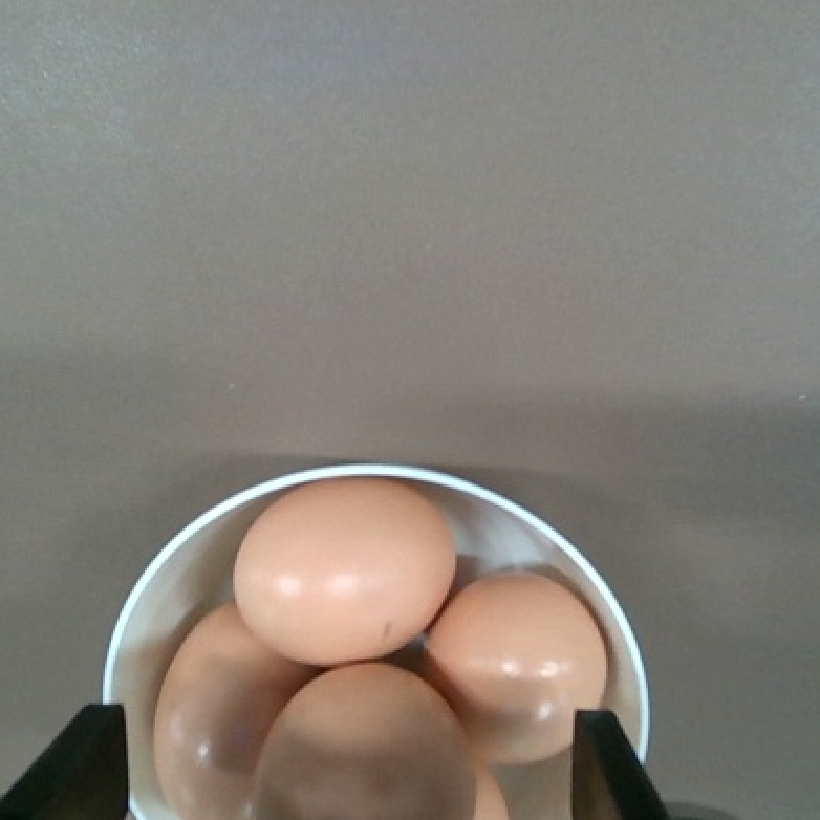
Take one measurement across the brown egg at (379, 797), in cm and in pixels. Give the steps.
True size ≈ 4.2 cm
Edge pixels: (256, 797), (475, 797)
Size in the image = 475 - 256 = 219 px
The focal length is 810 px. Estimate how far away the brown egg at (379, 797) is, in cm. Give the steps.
Distance from the camera = focal length * true size / size in the image = 810 * 4.2 / 219 = 15.5 cm
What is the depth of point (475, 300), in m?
0.203
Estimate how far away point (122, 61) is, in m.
0.194
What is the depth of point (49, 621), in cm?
22.6
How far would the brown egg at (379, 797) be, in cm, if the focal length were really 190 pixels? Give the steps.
Distance from the camera = focal length * true size / size in the image = 190 * 4.2 / 219 = 3.6 cm
